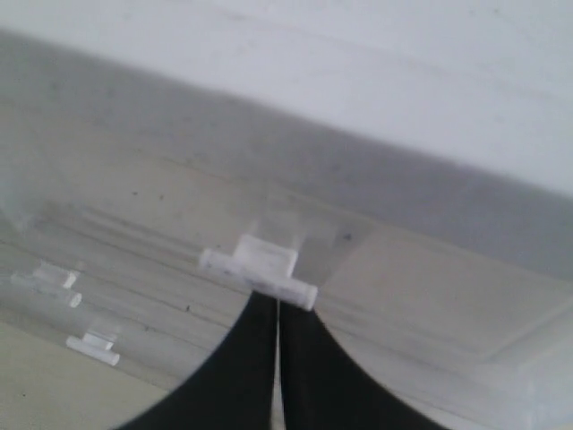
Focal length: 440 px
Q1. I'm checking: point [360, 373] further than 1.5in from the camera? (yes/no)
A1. yes

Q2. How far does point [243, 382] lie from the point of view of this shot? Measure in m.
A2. Approximately 0.072m.

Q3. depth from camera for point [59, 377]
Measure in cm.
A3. Point [59, 377] sits about 26.7cm away.

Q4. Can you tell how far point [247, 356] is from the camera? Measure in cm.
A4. Close to 8.0cm.

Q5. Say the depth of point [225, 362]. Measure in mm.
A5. Depth: 78mm.

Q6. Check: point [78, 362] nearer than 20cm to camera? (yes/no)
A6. no

